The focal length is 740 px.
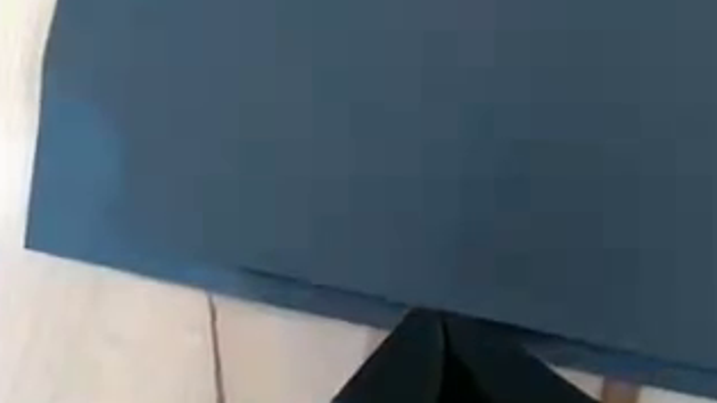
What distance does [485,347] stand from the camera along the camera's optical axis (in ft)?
0.291

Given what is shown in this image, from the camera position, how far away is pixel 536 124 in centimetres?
11.4

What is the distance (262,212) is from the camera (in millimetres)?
122

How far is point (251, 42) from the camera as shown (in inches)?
4.92

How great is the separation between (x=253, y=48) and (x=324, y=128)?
0.061ft

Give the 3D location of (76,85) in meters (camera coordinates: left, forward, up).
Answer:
(0.050, 0.132, 0.020)

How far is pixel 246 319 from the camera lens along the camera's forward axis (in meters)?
0.120

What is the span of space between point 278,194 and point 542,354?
1.94 inches

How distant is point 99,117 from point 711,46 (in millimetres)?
101

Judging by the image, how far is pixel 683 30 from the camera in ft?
0.364

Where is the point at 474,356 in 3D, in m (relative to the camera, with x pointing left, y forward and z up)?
(-0.014, 0.086, -0.018)

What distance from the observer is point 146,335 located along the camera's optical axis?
0.124 m

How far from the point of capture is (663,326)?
109 mm

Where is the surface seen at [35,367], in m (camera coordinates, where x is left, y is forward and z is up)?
(0.056, 0.129, -0.029)

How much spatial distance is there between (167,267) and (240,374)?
0.073ft

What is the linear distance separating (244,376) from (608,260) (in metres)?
0.060

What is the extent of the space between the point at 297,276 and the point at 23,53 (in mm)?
65

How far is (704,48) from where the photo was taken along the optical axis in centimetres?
11.0
